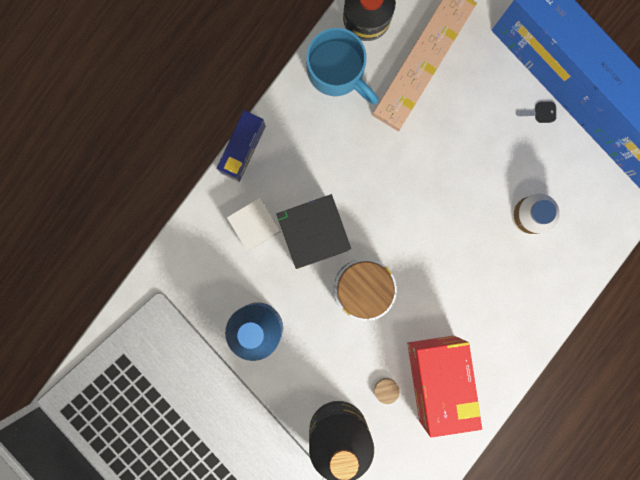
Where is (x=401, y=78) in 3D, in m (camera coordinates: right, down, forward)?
(0.105, -0.207, 1.626)

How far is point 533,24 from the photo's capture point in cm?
148.5

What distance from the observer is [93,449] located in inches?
64.35

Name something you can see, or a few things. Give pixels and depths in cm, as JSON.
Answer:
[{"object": "jar", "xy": [364, 289], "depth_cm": 154.9}, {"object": "box", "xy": [423, 62], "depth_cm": 162.6}]

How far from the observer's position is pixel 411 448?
5.411ft

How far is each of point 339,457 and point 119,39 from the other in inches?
50.67

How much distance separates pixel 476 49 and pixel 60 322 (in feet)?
3.569

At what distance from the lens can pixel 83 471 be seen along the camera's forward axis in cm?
158.6

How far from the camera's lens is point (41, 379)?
2.390 metres

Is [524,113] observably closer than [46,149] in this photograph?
Yes

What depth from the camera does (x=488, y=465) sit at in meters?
2.392

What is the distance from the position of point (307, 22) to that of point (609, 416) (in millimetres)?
942

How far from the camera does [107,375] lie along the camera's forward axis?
5.367 feet

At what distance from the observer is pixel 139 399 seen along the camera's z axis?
1.635 metres

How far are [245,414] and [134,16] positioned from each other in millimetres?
1041

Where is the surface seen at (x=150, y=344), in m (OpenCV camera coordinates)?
(-0.219, 0.135, 1.638)

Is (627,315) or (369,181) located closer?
(369,181)

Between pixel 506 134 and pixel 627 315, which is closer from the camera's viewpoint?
pixel 506 134
